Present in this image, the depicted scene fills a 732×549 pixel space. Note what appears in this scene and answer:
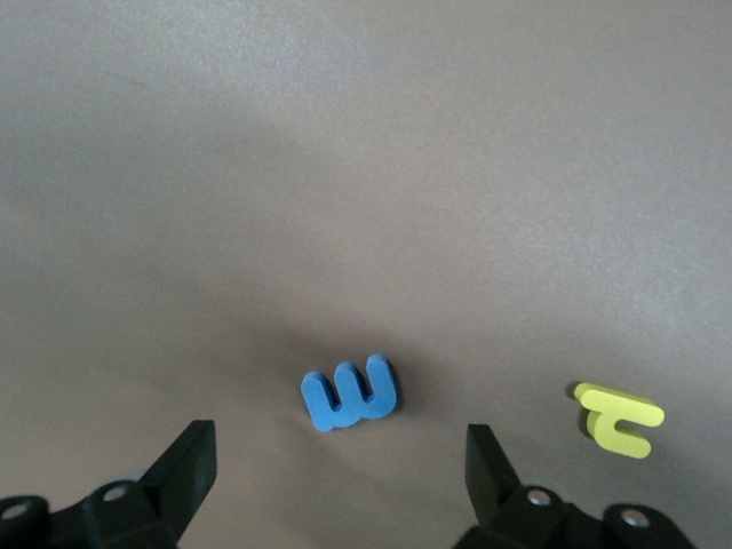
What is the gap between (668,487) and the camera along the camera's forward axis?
18.7 centimetres

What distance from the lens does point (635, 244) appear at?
0.559ft

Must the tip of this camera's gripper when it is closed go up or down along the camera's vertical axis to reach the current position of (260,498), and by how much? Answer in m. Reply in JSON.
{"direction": "down", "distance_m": 0.036}

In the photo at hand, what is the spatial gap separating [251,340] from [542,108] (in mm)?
146

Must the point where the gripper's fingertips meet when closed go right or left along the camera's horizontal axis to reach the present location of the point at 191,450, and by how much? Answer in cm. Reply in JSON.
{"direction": "left", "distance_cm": 4.4}

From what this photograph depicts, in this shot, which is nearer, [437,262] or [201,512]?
[437,262]

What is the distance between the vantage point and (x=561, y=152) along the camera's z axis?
6.54 inches

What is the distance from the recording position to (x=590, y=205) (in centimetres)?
16.9

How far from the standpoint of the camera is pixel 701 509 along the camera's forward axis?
0.187m

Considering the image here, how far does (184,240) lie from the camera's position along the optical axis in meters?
0.179

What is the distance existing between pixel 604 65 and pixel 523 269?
79 mm

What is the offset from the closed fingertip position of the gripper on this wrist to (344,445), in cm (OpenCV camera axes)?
(0.0, 1.0, 2.7)

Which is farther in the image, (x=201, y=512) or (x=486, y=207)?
(x=201, y=512)

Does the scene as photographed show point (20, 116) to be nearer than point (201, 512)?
Yes

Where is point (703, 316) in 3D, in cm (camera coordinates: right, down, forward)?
(13.2, 1.5, 17.4)

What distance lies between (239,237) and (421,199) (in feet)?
0.242

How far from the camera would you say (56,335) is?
189 millimetres

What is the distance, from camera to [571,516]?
10.4 cm

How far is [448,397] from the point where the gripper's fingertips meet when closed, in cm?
5.0

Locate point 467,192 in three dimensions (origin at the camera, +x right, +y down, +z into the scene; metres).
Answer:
(0.038, -0.033, 0.170)

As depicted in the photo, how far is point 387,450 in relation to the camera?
190 mm

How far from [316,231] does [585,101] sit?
0.112 metres

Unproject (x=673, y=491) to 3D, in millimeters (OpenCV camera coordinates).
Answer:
(129, 90, 187)

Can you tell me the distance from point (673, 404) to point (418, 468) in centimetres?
10.9

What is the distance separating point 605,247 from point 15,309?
245 mm
